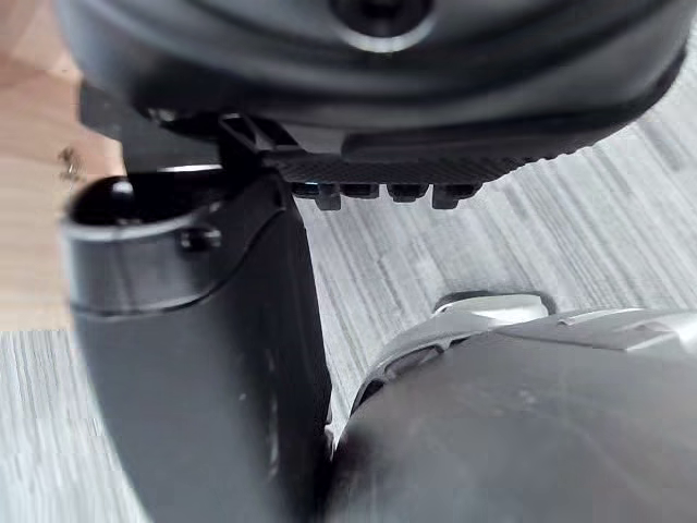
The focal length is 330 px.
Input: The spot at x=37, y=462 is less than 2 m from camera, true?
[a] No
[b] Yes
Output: b
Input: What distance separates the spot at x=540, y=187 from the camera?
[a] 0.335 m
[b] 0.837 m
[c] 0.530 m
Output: c
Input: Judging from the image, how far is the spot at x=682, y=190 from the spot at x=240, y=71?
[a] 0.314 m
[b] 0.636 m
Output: b
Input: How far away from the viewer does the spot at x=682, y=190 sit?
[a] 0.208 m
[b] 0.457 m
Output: b
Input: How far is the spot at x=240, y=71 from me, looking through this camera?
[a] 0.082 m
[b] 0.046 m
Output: b
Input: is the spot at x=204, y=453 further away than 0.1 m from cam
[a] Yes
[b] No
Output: b
